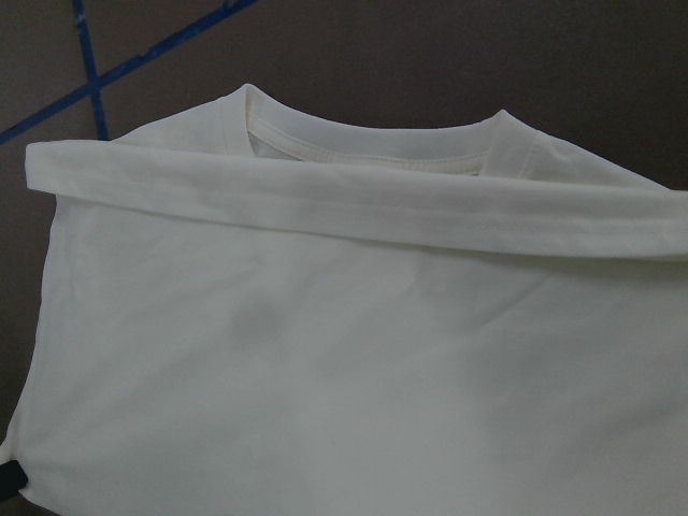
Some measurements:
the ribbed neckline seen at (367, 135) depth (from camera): 30 centimetres
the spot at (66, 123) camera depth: 39 centimetres
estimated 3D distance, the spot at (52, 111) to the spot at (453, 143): 32 centimetres
